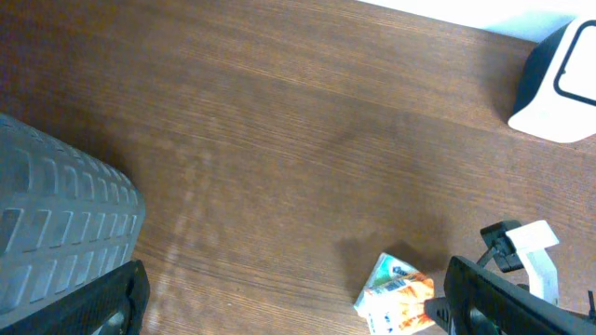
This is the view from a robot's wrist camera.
### Is the fingertip distance to the grey ribbed basket seen at (73, 205) shorter than 0.1 m? Reply YES or NO.
NO

